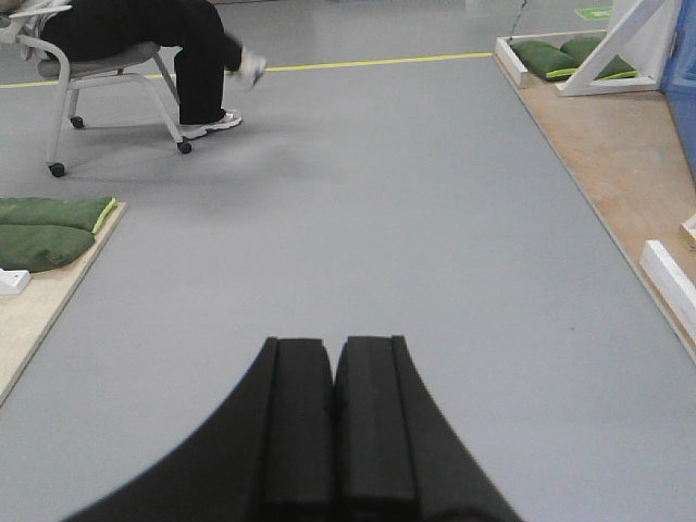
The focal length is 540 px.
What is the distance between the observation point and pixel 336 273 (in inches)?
60.93

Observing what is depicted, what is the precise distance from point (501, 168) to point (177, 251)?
1.158 metres

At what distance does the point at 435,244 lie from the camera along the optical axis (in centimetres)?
161.8

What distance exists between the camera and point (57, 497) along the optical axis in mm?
1066

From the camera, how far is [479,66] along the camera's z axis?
9.229ft

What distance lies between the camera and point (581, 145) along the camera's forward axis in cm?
200.4

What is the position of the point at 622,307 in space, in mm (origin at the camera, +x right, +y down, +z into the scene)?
(707, 176, 1336)

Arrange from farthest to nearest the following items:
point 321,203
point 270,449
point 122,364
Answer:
point 321,203 → point 122,364 → point 270,449

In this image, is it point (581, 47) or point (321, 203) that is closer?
point (321, 203)

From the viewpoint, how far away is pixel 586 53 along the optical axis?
2.569 metres

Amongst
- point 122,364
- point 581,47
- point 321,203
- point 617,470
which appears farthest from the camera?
point 581,47

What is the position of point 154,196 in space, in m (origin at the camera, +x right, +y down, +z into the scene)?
(-0.666, -0.147, 2.010)

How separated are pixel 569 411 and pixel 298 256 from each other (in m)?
0.841

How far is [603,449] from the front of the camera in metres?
1.041

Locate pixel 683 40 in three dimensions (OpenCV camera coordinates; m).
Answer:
(1.349, -0.754, 2.098)

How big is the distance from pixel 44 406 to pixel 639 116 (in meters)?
2.235

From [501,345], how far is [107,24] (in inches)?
69.25

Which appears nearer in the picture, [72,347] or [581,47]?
[72,347]

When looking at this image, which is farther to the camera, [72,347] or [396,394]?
[72,347]

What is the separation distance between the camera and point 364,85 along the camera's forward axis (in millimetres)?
2748

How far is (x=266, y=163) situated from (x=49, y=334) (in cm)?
101.5

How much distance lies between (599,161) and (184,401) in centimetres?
156.2

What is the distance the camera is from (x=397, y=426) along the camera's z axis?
10.4 cm
